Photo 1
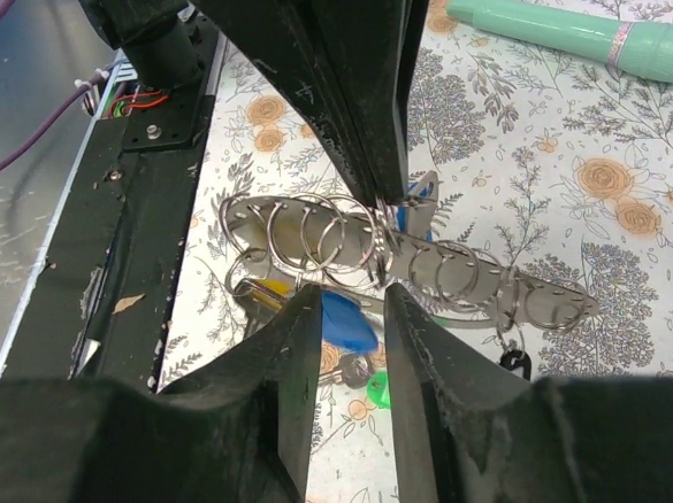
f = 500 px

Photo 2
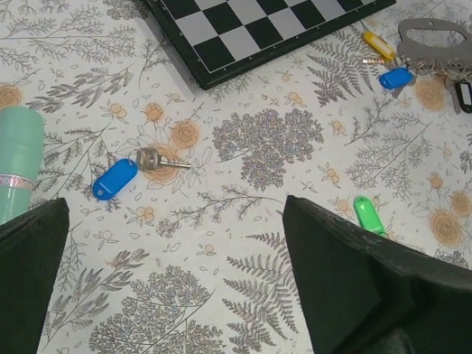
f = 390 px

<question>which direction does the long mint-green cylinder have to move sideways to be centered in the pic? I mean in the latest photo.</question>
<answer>right</answer>
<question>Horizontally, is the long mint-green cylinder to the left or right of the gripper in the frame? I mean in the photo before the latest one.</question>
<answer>right</answer>
